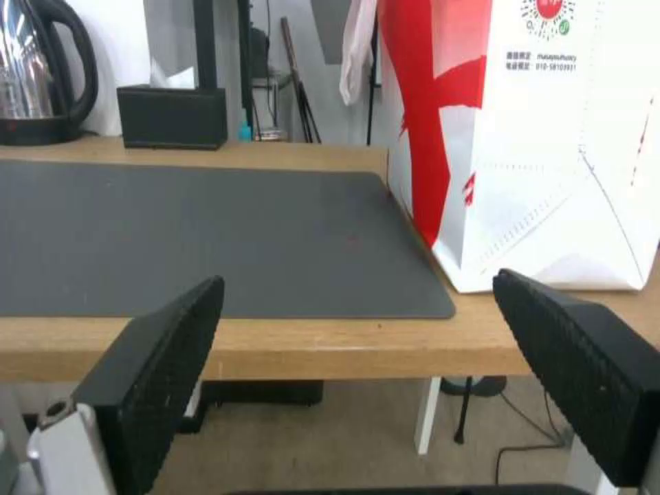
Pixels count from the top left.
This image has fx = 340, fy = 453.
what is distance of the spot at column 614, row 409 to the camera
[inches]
2.9 in

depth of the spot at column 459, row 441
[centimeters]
122.1 cm

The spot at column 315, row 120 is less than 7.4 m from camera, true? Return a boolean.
true

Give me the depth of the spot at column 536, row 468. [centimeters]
117.7 cm

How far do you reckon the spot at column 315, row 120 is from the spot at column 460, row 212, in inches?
114.4 in

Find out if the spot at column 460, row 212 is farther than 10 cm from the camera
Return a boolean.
true

